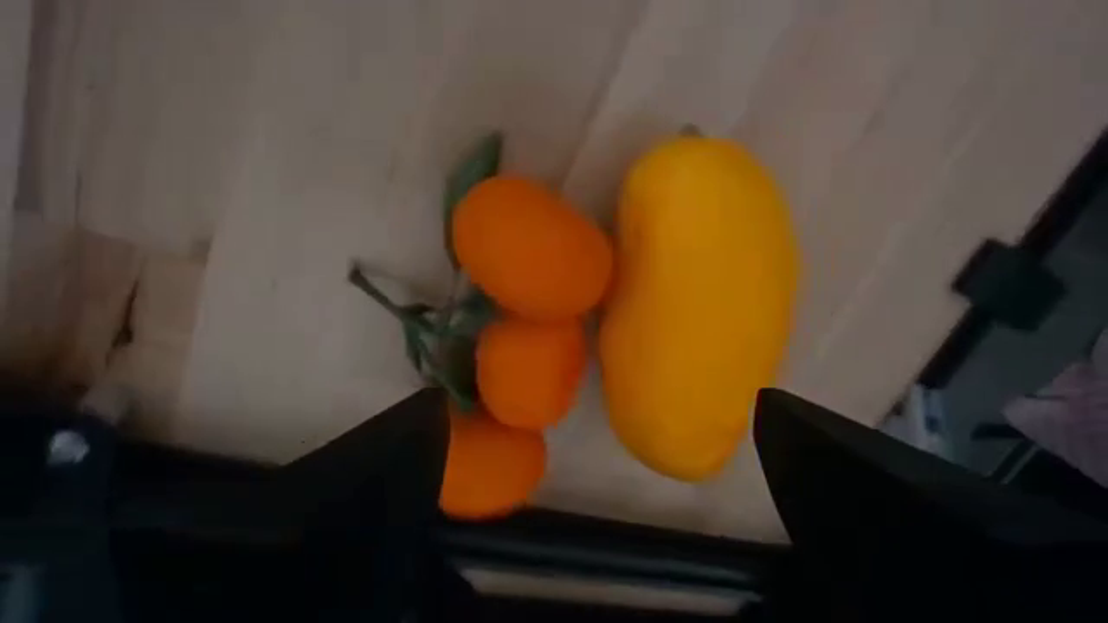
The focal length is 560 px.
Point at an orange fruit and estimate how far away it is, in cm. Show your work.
Position in the image: (532, 250)
Edge pixels: (462, 199), (597, 302)
Span in pixels = sqrt((597 - 462)**2 + (302 - 199)**2) = 170 px
Physical span ~ 4.7 cm
Distance from the camera = focal length * physical span / span in pixels = 560 * 4.7 / 170 = 15.5 cm
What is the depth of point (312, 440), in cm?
20.7
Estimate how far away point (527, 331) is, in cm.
16.1
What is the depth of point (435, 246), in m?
0.19
